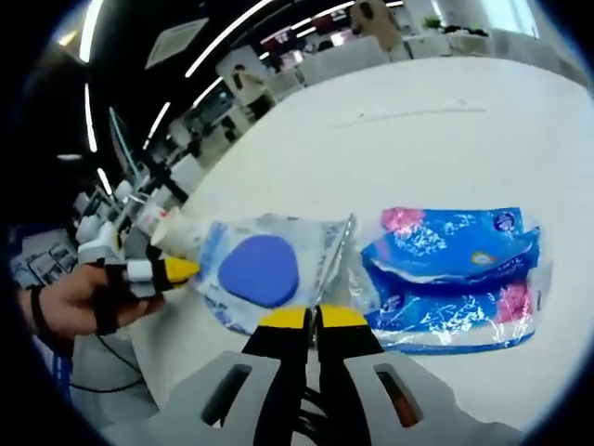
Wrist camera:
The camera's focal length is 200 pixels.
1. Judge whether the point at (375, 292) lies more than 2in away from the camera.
Yes
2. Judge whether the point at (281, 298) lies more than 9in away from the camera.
No
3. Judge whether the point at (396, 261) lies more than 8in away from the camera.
No
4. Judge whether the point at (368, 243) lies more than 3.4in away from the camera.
Yes
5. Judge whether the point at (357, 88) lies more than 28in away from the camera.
No
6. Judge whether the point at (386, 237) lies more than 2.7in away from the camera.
Yes
